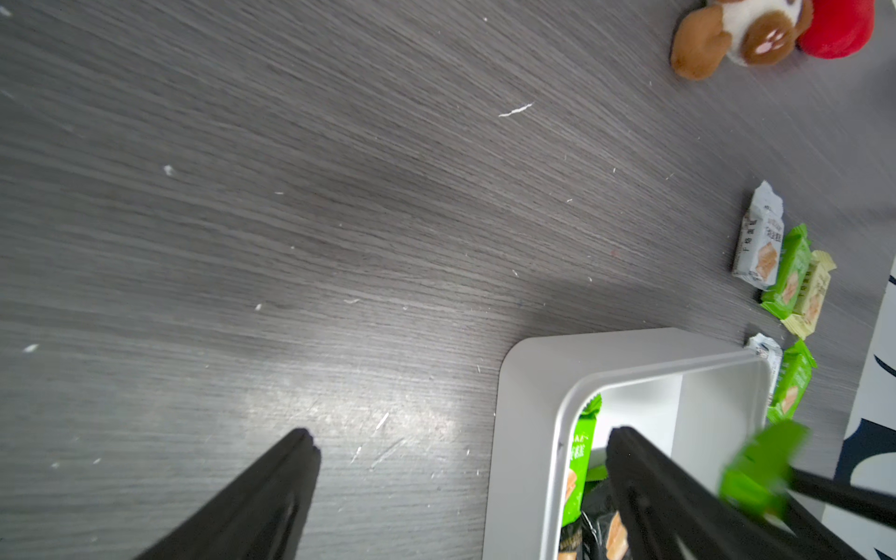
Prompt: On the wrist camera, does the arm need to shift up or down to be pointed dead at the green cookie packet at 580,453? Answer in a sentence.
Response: In image space, the end effector points at the green cookie packet at 580,453 after moving down.

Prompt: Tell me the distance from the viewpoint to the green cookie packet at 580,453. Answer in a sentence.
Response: The z-distance from the camera to the green cookie packet at 580,453 is 7.2 inches.

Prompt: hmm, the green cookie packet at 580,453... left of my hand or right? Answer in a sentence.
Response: The green cookie packet at 580,453 lies to the gripper's right.

